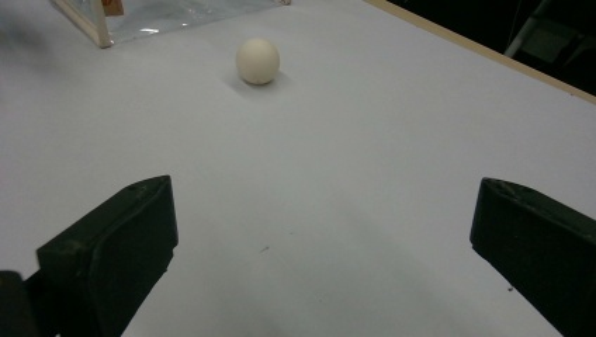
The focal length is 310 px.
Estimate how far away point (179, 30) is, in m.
0.336
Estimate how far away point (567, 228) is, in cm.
6.3
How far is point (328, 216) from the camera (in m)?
0.195
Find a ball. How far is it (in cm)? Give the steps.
Pixel: (257, 61)
Opposite edges: (257, 38), (257, 84)
Apparent size = 84 - 38 = 46 px
Physical size ~ 3.9 cm
Depth = focal length * physical size / apparent size = 310 * 3.9 / 46 = 26.3 cm
